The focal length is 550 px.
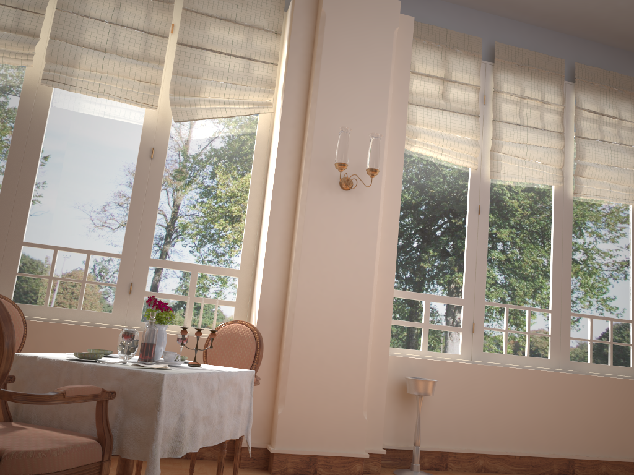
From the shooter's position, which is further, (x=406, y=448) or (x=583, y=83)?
(x=583, y=83)

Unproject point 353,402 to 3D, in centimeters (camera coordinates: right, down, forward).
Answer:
(24, 104, 362)

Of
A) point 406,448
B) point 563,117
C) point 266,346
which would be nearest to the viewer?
point 266,346

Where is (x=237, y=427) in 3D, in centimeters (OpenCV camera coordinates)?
(-37, 85, 254)

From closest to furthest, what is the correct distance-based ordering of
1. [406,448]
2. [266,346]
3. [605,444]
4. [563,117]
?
[266,346] < [406,448] < [605,444] < [563,117]

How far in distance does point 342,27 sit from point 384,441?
120 inches

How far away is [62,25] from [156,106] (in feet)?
2.70

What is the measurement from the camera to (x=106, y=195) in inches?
154

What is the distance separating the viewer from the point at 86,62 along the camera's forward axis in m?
3.79

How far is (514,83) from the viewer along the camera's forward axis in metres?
4.90

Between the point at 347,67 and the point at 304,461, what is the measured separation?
2.72 metres

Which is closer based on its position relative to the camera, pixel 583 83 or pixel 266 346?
pixel 266 346

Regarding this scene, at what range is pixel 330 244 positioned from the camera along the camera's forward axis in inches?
147

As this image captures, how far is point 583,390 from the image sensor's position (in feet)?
14.7

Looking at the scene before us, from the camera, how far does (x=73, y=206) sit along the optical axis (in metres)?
3.83

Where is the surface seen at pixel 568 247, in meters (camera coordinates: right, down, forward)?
(2.22, 0.03, 4.83)

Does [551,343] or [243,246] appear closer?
[243,246]

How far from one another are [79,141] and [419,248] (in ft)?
8.85

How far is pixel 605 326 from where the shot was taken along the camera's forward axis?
4825mm

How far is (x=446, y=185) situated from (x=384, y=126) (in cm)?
95

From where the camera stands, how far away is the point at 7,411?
211cm

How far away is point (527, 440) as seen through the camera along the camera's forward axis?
14.1 ft

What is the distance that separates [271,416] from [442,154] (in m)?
2.49
